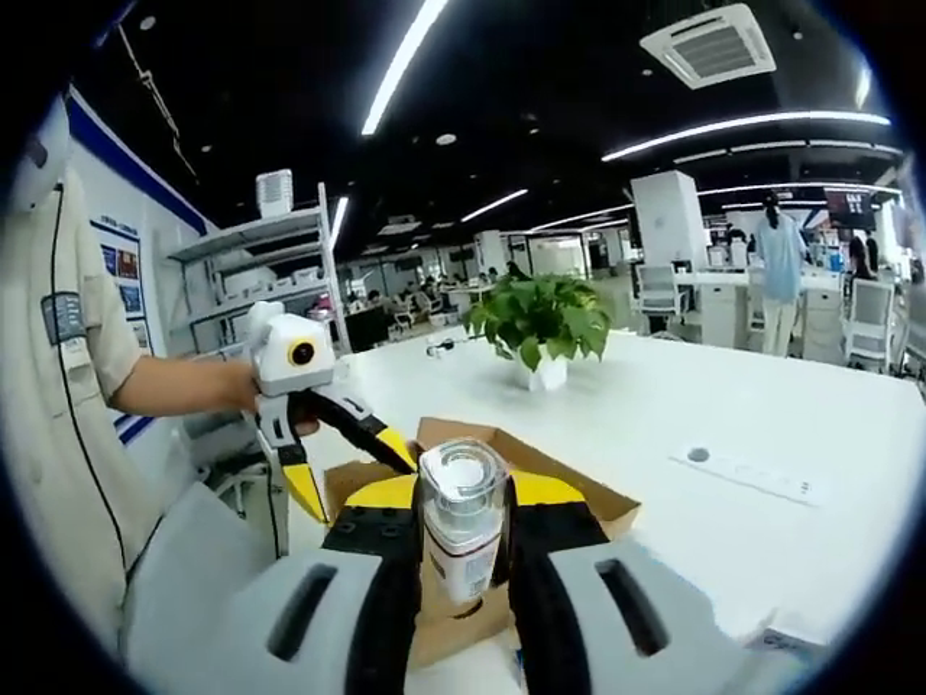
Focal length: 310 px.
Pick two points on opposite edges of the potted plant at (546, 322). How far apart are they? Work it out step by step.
Physical span ~ 27.2 cm
Endpoints: (509, 360), (587, 282)
Apparent span = sqrt((587 - 509)**2 + (360 - 282)**2) = 110 px
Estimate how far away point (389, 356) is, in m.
1.457
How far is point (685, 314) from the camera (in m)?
2.769
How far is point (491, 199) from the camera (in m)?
5.145
